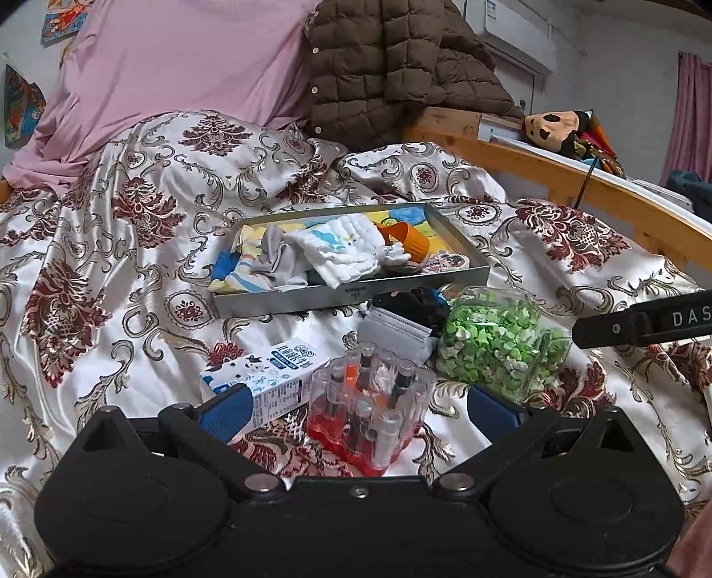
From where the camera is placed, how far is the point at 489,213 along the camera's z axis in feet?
1.793

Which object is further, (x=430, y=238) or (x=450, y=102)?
(x=450, y=102)

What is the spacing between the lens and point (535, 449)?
0.072 metres

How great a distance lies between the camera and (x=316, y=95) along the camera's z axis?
85.9cm

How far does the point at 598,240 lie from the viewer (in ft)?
1.364

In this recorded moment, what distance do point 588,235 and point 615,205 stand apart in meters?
0.119

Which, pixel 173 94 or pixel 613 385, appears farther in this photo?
pixel 173 94

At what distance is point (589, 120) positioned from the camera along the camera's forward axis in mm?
573

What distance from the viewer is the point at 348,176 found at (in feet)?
2.631

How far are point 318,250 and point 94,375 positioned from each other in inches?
10.91

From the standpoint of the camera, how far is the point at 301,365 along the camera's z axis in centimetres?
29.4

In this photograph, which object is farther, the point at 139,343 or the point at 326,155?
the point at 326,155

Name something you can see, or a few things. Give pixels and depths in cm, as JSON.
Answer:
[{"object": "pink sheet", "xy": [177, 66], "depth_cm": 73.0}, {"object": "brown quilted jacket", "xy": [392, 66], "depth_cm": 73.7}, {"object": "grey metal tray", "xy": [351, 296], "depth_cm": 39.7}, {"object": "white folded cloth", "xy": [347, 251], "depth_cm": 39.3}, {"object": "grey folded cloth", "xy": [392, 331], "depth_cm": 33.4}, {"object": "stuffed doll", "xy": [565, 133], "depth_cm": 59.7}]

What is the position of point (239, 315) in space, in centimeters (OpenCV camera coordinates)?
(-14.7, 1.0, 38.1)

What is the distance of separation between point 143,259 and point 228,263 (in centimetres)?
15.6

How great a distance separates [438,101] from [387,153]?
22.0 cm

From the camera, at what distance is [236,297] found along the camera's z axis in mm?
367

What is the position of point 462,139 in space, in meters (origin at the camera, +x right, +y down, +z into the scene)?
(0.239, -0.398, 0.695)
